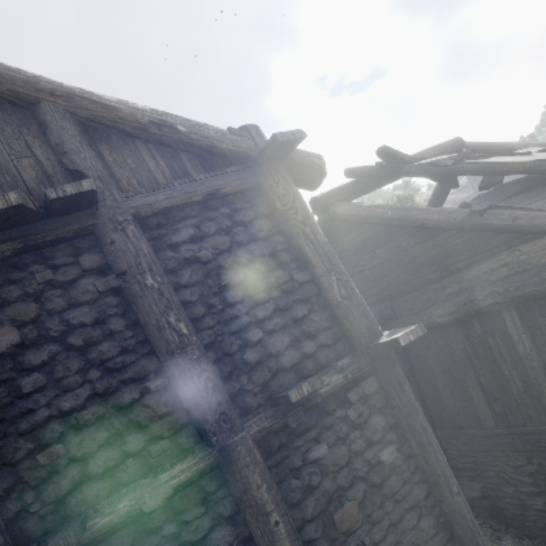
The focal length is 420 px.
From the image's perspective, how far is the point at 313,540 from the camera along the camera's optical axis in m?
4.35

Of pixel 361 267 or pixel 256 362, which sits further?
pixel 361 267

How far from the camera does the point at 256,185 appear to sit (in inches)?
230

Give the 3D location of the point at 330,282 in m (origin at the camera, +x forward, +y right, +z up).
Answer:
(5.67, 0.73, -0.15)

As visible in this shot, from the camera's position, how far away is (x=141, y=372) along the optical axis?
13.7 ft

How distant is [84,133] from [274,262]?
2.75m

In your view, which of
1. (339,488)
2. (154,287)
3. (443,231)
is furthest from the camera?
(443,231)

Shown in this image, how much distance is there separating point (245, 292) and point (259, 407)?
1395 mm

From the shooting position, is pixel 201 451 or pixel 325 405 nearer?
pixel 201 451

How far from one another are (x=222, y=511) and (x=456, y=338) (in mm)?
5963

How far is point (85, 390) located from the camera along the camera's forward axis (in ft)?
12.6

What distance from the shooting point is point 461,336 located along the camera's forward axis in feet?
26.9

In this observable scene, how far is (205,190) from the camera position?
5.31m

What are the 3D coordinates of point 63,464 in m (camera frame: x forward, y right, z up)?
(3.50, -1.96, -1.78)

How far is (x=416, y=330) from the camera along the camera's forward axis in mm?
5313

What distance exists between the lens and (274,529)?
4041mm

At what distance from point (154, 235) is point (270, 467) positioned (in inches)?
117

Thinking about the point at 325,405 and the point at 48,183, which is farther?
the point at 325,405

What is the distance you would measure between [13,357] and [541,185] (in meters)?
9.11

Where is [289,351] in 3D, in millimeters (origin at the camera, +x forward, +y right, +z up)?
(5133, 191, -985)

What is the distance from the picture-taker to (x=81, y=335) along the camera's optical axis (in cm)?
404

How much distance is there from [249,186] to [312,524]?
13.8 feet

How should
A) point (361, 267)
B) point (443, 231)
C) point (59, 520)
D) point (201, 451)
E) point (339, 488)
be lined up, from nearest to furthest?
point (59, 520) < point (201, 451) < point (339, 488) < point (443, 231) < point (361, 267)
